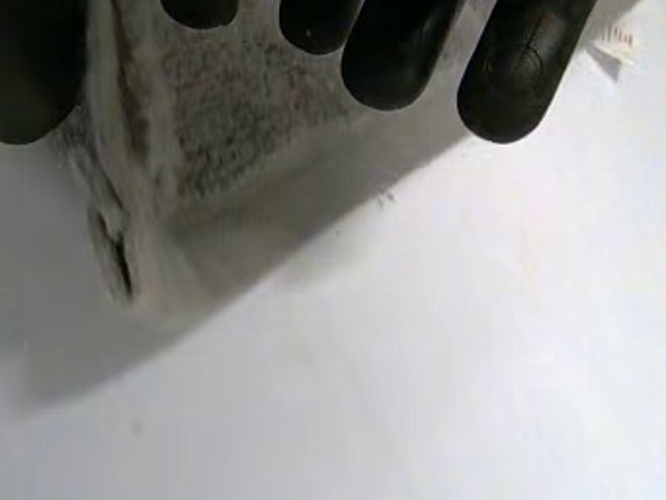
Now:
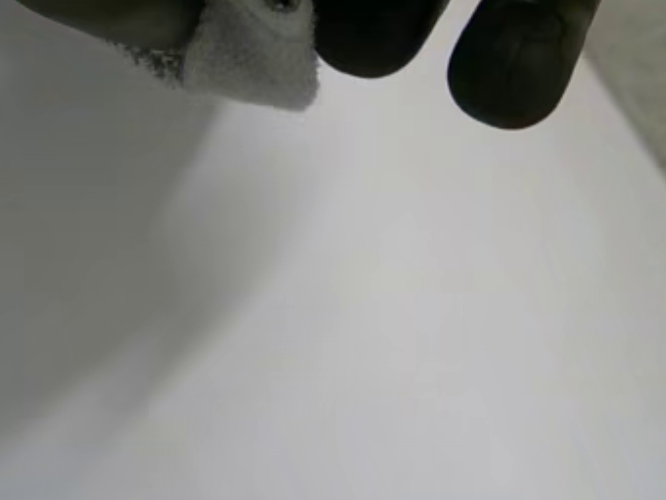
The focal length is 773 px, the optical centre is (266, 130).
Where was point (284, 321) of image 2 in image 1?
out of view
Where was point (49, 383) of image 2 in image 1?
out of view
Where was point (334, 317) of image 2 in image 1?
out of view
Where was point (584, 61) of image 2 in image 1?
out of view
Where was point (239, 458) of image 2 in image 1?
out of view
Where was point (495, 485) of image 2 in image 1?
out of view
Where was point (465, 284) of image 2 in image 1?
out of view
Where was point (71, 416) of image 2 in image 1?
out of view
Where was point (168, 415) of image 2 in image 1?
out of view
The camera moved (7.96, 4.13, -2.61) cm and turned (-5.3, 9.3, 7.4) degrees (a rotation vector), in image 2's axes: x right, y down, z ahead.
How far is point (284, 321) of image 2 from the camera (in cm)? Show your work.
Match in image 1: out of view, so can't triangulate
Depth ≈ 29.0 cm
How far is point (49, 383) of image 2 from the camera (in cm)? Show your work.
Match in image 1: out of view, so can't triangulate
Depth ≈ 21.9 cm
